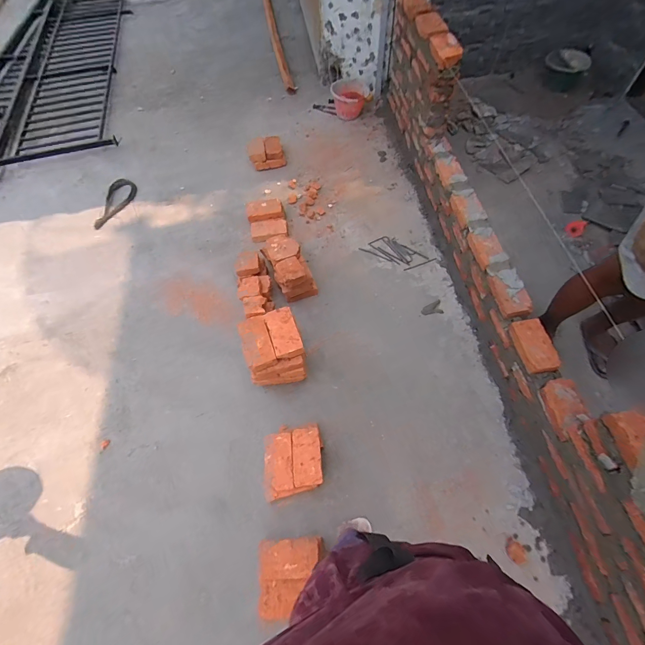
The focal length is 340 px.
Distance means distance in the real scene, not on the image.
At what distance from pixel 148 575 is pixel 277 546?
46.5 cm

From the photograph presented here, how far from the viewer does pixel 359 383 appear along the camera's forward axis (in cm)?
141.5

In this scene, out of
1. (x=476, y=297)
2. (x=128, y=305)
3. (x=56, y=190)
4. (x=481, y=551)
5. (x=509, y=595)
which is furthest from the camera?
(x=56, y=190)

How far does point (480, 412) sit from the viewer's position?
1411 millimetres

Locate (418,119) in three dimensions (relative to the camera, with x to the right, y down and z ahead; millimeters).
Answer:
(503, -1066, 1803)

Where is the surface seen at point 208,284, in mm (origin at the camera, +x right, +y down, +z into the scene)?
(-593, -198, 1776)

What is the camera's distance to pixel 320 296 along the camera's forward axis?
1660 millimetres

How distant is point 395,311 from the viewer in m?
1.624

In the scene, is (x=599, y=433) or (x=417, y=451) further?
(x=417, y=451)

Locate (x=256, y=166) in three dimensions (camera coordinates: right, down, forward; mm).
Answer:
(-409, -963, 2119)

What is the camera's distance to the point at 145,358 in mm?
1575

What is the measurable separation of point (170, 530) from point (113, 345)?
0.866m

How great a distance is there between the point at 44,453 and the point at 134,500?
468 mm

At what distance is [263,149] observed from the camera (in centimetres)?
208.3

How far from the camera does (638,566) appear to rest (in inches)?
33.66

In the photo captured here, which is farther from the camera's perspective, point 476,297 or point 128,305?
point 128,305

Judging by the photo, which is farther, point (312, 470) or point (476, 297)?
point (476, 297)

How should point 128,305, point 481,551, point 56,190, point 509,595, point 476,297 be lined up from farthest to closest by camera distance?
point 56,190
point 128,305
point 476,297
point 481,551
point 509,595

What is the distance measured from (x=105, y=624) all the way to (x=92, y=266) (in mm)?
1602

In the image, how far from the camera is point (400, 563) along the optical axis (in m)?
0.350

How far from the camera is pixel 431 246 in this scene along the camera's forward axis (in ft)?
5.760

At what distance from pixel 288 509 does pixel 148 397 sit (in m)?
0.762

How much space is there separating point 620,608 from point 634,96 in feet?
8.296
